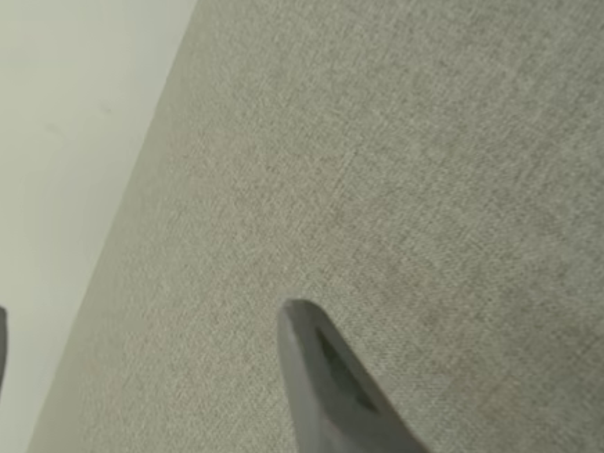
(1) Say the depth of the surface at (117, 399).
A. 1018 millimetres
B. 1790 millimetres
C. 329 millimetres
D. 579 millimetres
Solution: C. 329 millimetres
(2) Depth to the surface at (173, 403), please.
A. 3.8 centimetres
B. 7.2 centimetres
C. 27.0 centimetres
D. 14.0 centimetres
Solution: C. 27.0 centimetres
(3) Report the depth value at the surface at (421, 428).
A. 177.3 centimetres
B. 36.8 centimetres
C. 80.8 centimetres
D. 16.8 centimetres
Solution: D. 16.8 centimetres
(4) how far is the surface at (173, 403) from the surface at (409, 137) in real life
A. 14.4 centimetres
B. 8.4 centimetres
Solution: A. 14.4 centimetres
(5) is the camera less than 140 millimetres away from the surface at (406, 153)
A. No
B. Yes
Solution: A. No
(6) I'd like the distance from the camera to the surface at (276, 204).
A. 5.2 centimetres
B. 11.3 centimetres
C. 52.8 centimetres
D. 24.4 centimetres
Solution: D. 24.4 centimetres
